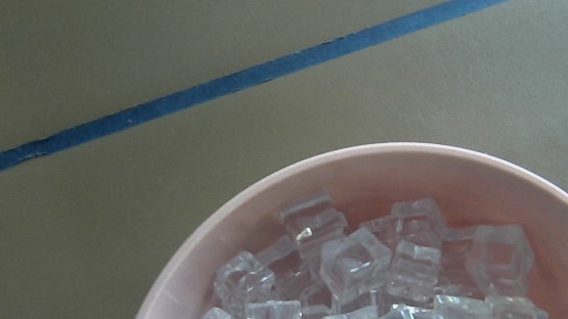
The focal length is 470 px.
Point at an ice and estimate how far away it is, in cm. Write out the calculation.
Pixel: (354, 260)
Edge pixels: (323, 278), (388, 248)
Size in pixels = sqrt((388 - 323)^2 + (278 - 248)^2) = 72 px
True size ≈ 3.1 cm
Depth = focal length * true size / size in pixels = 470 * 3.1 / 72 = 20.2 cm
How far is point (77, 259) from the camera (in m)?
0.256
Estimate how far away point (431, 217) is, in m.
0.215
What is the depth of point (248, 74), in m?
0.262
